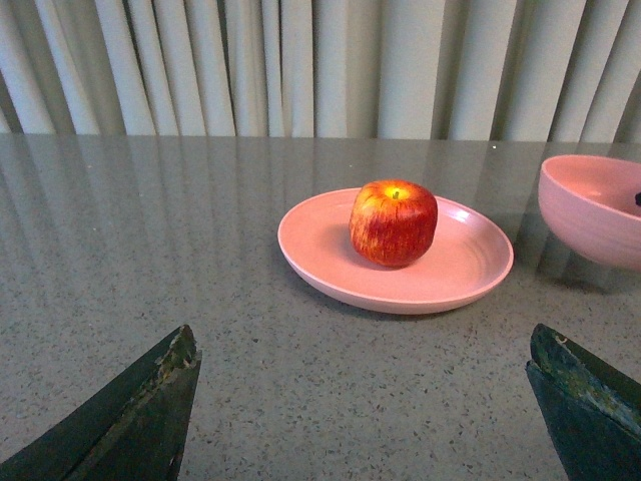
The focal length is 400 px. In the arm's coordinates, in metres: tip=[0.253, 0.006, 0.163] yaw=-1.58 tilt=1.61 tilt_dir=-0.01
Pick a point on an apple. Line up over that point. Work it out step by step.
Apple: at (394, 222)
Spot straight below the gripper: below the image
Gap right in the image: about 0.047 m
Gap up in the image: about 0.192 m
Image right, in the arm's axes = (cos(yaw), sin(yaw)) = (cos(-1.58), sin(-1.58)) = (-0.009, -1.000)
Image up, in the arm's axes = (-sin(yaw), cos(yaw)) = (1.000, -0.009)
Move = gap right * image right + gap up * image up = 0.047 * (-0.009, -1.000) + 0.192 * (1.000, -0.009) = (0.192, -0.049) m
Target = tip + move = (0.253, 0.006) + (0.192, -0.049) = (0.445, -0.043) m
Length of the move = sqrt(0.192^2 + (-0.049)^2) = 0.198 m
Lined up before moving (within 0.02 m)? 0.198 >= 0.02, so no
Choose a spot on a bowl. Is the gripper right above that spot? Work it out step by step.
Bowl: at (591, 210)
Spot straight below the gripper: below the image
Gap right in the image: about 0.178 m
Gap up in the image: about 0.173 m
Image right, in the arm's axes = (cos(yaw), sin(yaw)) = (cos(-1.58), sin(-1.58)) = (-0.009, -1.000)
Image up, in the arm's axes = (-sin(yaw), cos(yaw)) = (1.000, -0.009)
Move = gap right * image right + gap up * image up = 0.178 * (-0.009, -1.000) + 0.173 * (1.000, -0.009) = (0.171, -0.180) m
Target = tip + move = (0.253, 0.006) + (0.171, -0.180) = (0.424, -0.174) m
Length of the move = sqrt(0.171^2 + (-0.180)^2) = 0.248 m
Lined up (within 0.02 m)? 0.248 >= 0.02, so no
